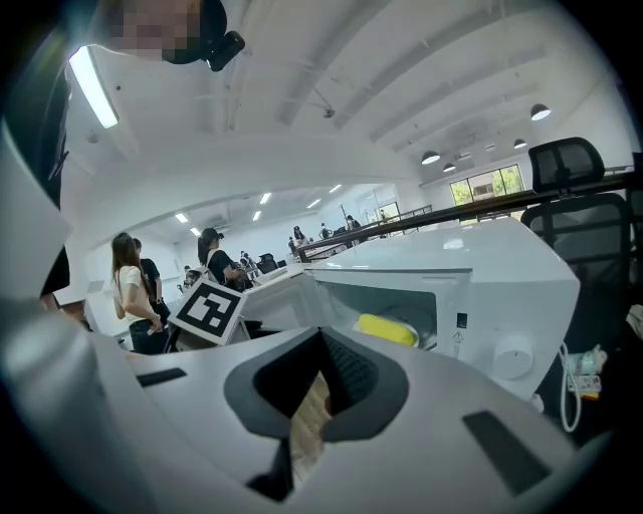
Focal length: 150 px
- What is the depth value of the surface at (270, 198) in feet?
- 16 ft
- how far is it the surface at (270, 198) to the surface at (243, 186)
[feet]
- 8 ft
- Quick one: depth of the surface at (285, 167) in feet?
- 9 ft
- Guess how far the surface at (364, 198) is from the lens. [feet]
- 16 ft
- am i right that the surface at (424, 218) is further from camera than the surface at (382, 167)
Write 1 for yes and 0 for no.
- 0
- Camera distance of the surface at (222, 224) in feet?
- 15 ft
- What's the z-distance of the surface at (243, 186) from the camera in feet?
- 8 ft
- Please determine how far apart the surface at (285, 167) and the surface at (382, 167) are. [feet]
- 10 ft
